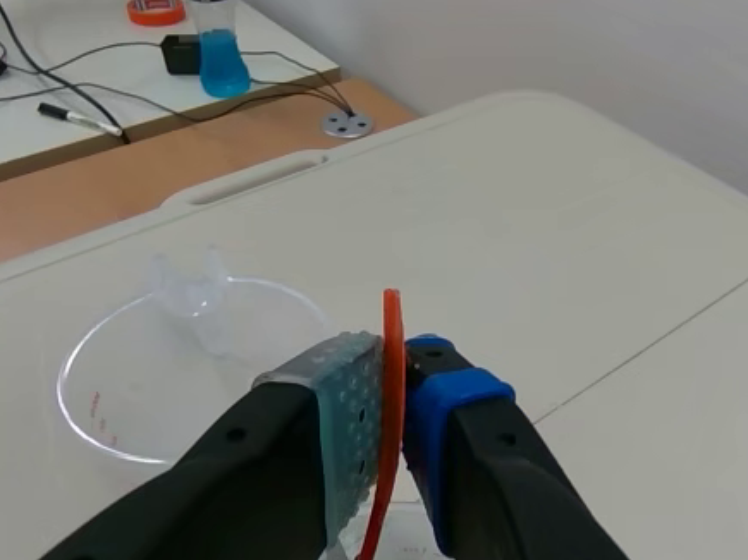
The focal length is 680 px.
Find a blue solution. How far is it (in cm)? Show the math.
Location: (224, 74)
Edge pixels: (224, 30), (224, 97)
Apparent span = 97 - 30 = 67 px
Real span ≈ 9.0 cm
Distance from the camera = focal length * real span / apparent span = 680 * 9.0 / 67 = 91.3 cm
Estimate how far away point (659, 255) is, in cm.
43.4
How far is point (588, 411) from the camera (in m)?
0.344
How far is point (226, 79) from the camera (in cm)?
96.6
